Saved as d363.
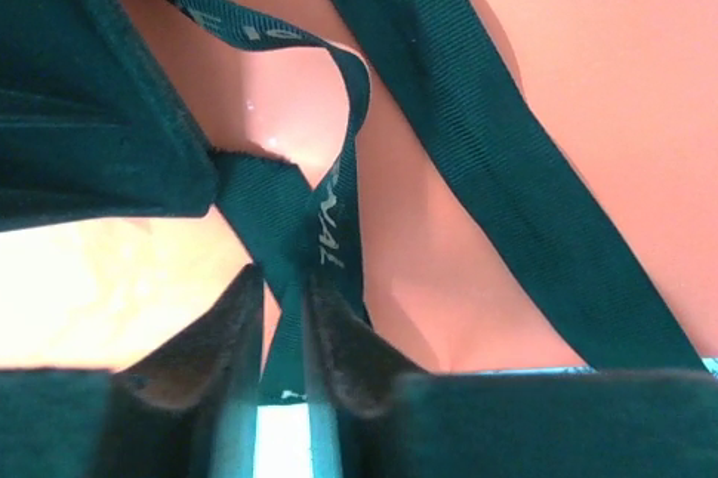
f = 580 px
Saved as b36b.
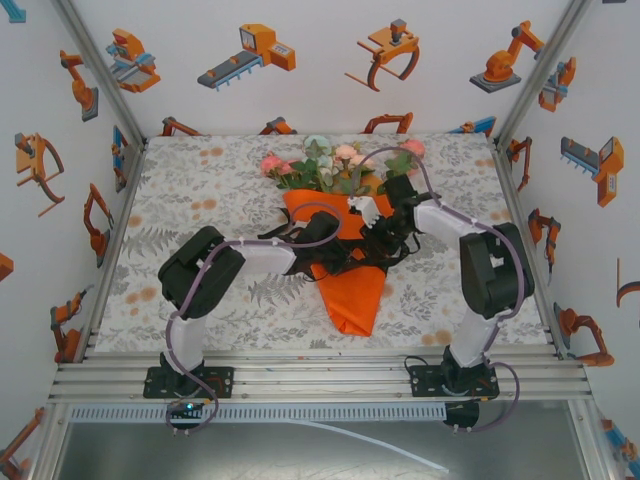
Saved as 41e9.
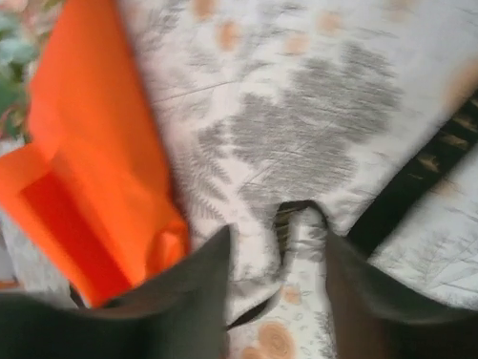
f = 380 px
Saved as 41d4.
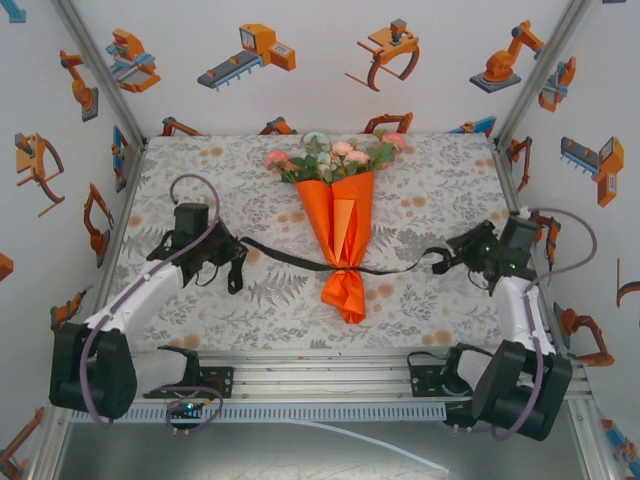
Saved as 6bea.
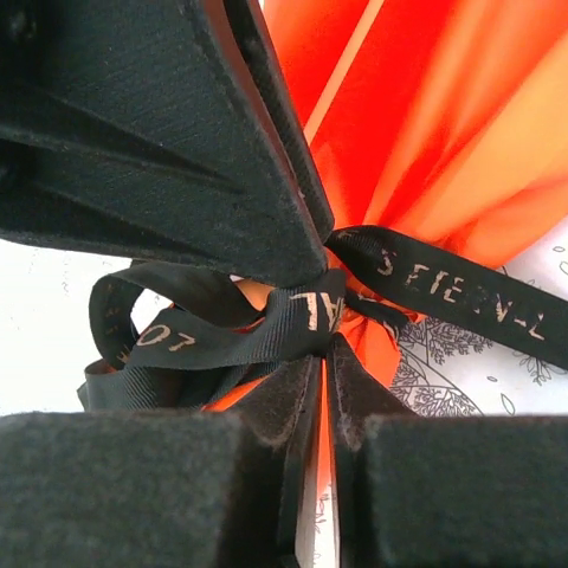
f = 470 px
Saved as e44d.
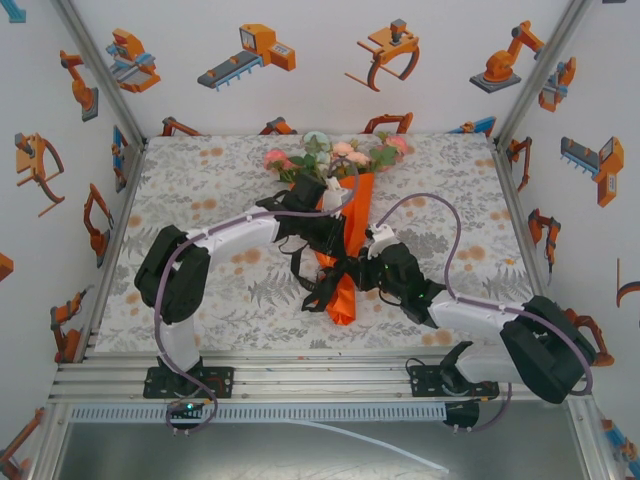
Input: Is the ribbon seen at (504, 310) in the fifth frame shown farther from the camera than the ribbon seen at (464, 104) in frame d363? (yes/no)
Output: Yes
